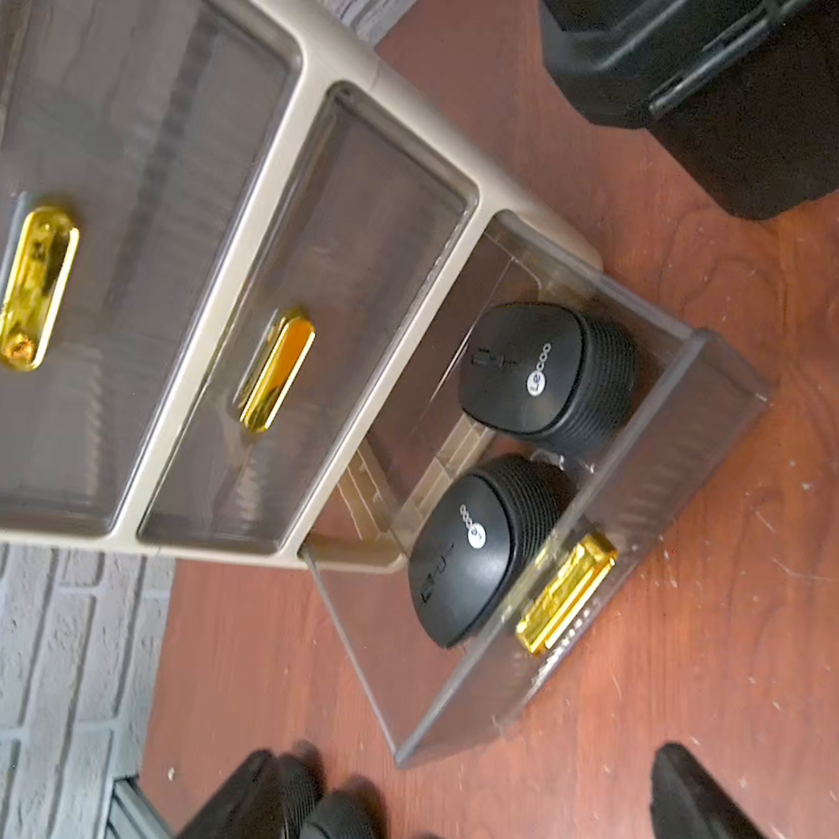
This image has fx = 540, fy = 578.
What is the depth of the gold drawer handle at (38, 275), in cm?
16.1
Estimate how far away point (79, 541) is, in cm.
21.3
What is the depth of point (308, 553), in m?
0.29
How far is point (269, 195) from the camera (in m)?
0.18
